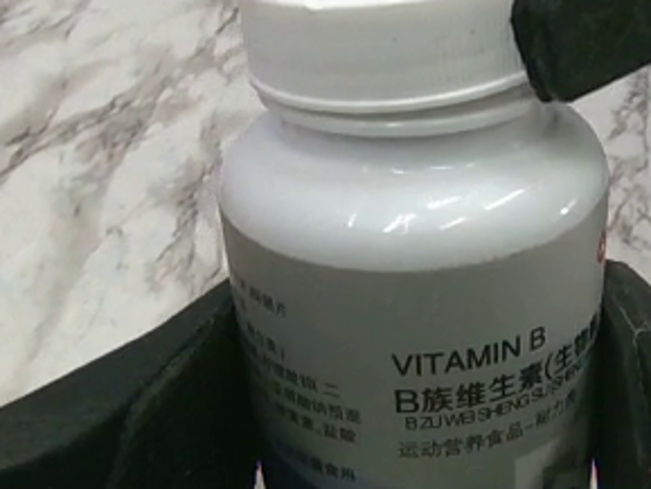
Prompt: Does pixel (10,476) fall at a range of less than 11 centimetres from the camera?
Response: yep

Prompt: between the bottle at (411,230) and pixel (88,332) which is further from camera
Response: pixel (88,332)

Prompt: between pixel (30,296) and pixel (426,465) which is further from camera
Response: pixel (30,296)

Prompt: How far into the scene is pixel (296,37), counting from the camera (centimeters)? Roughly is fine. Leave out the unit.
Response: 9

Prompt: How far into the scene is pixel (525,251), counting from the camera (centimeters)? Roughly is fine. Leave out the unit.
Response: 10

Prompt: Tell me if pixel (106,456) is nearer to the camera than 6 centimetres.
Response: nope

